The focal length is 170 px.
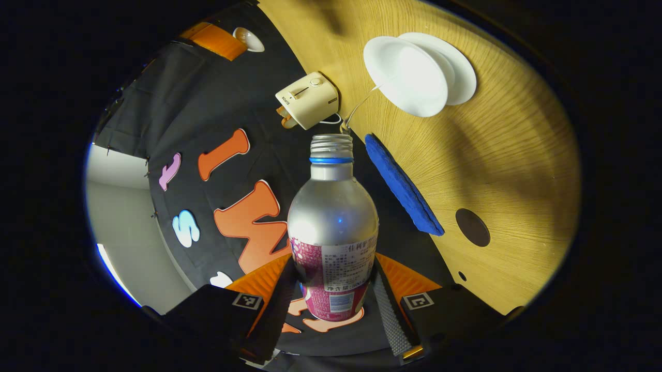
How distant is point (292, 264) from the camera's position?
0.119 meters

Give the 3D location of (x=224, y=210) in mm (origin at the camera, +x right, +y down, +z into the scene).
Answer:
(-430, 99, 567)

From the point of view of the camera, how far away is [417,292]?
71 millimetres

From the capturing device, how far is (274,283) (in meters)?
0.088

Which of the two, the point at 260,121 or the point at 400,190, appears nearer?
the point at 400,190

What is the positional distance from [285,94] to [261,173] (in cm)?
33.2

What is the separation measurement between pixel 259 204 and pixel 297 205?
51.8 centimetres

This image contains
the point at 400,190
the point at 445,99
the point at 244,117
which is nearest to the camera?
the point at 445,99

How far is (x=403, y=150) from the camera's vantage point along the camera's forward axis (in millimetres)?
320

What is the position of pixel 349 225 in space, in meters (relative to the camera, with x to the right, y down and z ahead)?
(0.010, 0.022, 0.087)

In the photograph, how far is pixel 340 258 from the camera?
0.088 m

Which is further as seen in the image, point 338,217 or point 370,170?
point 370,170

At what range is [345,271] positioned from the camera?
0.092 metres

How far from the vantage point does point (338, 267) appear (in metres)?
0.090

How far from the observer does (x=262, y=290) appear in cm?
7.9

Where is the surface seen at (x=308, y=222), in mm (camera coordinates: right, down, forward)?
(-12, 22, 89)

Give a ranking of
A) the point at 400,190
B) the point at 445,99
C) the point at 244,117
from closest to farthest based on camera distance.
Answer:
the point at 445,99 → the point at 400,190 → the point at 244,117

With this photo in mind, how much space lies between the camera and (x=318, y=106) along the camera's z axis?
0.445 m

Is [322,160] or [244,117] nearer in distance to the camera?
[322,160]

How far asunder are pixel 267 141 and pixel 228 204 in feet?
1.073

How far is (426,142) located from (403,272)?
220 mm

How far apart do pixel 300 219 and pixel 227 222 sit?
0.626 metres
